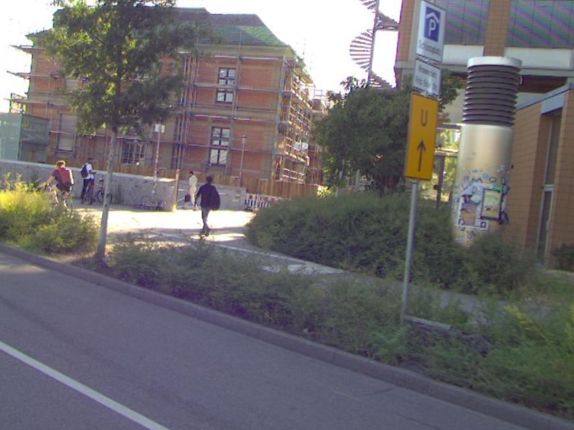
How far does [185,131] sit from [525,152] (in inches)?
1087

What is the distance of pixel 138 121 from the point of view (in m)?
11.5

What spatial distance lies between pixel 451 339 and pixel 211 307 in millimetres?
2931

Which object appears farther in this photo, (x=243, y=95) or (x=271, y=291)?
(x=243, y=95)

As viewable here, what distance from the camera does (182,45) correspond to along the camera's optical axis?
10.4m

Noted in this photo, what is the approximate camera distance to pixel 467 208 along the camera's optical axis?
13247mm

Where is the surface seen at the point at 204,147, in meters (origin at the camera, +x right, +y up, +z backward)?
(-5.79, 4.54, -45.15)

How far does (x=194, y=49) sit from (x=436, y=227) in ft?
20.3

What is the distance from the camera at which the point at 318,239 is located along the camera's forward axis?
1469 centimetres

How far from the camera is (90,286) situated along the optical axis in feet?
29.7

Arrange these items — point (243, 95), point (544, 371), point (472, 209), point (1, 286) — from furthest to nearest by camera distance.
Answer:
point (243, 95), point (472, 209), point (1, 286), point (544, 371)

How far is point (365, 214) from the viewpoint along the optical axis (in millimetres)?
14687

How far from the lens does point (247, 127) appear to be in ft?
149

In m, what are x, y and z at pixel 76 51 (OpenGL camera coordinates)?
(-3.50, 2.62, -10.46)

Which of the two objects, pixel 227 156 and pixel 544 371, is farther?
pixel 227 156

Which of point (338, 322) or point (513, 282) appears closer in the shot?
point (338, 322)

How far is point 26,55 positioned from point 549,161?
4139 centimetres

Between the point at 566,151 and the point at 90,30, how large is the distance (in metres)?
14.1

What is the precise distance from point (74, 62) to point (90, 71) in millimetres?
407

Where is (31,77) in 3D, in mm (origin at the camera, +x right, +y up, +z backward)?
(-19793, 10288, -48278)

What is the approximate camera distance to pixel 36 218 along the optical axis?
42.1 feet

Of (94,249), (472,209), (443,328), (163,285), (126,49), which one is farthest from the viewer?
(472,209)

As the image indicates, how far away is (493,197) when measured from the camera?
518 inches
